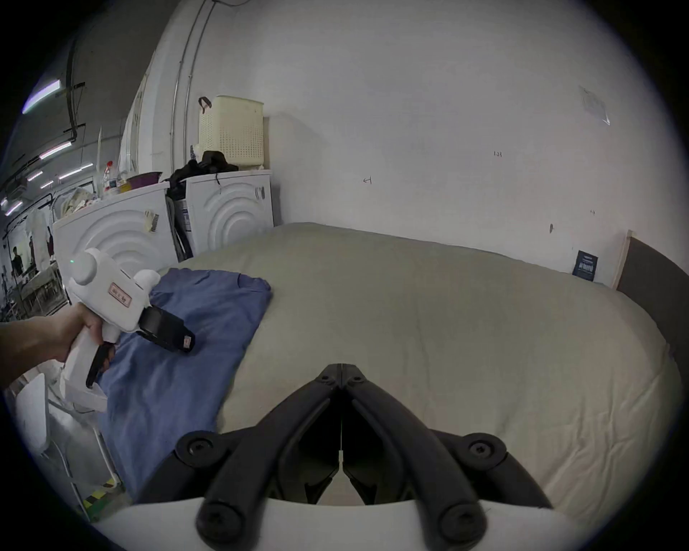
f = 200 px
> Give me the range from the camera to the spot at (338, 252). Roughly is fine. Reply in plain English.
I'd say 72 cm.
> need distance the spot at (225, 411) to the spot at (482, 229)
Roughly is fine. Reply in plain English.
Straight line: 110 cm.
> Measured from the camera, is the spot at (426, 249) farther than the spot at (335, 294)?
yes
